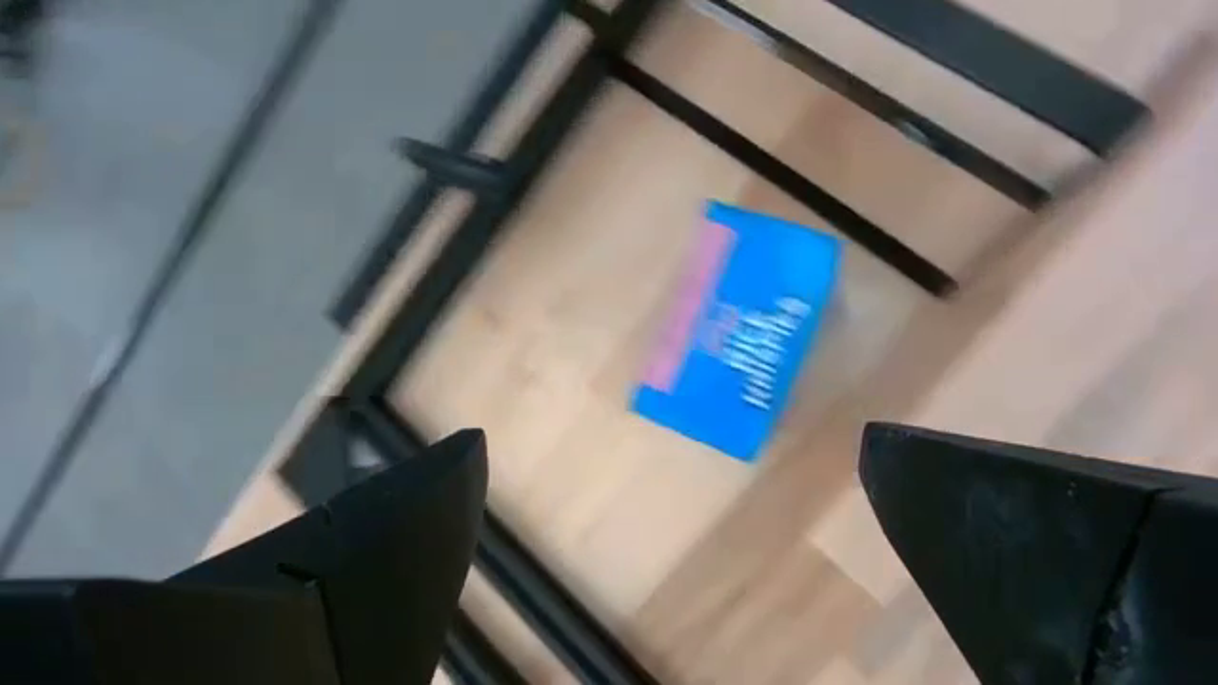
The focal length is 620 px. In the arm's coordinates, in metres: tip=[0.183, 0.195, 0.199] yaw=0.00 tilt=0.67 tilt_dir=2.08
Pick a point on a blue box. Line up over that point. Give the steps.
Blue box: at (737, 392)
Going straight down, the gripper lands at: (796, 478)
Offset right in the image ~ -0.007 m
Offset up in the image ~ 0.027 m
Image right, in the arm's axes = (cos(yaw), sin(yaw)) = (cos(0.00), sin(0.00)) = (1.000, 0.000)
Image up, in the arm's axes = (-sin(yaw), cos(yaw)) = (0.000, 1.000)
Move = offset right * image right + offset up * image up = -0.007 * (1.000, 0.000) + 0.027 * (0.000, 1.000) = (-0.007, 0.027) m
Target = tip + move = (0.183, 0.195) + (-0.007, 0.027) = (0.176, 0.222) m
Length of the move = sqrt((-0.007)**2 + 0.027**2) = 0.028 m
Lined up to begin with (within 0.02 m)? 0.028 >= 0.02, so no
